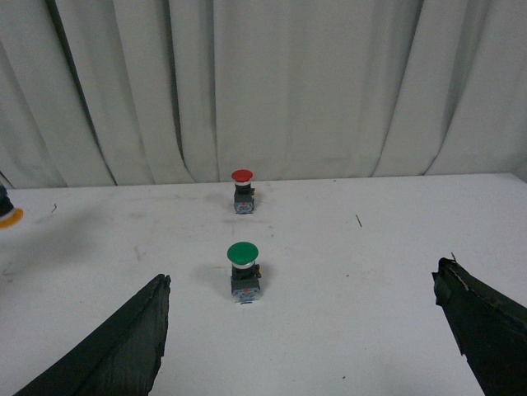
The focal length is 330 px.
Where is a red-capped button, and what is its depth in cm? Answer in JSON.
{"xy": [242, 175], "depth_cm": 59.2}
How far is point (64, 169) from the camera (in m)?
0.70
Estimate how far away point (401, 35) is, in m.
0.56
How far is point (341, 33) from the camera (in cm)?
54.2
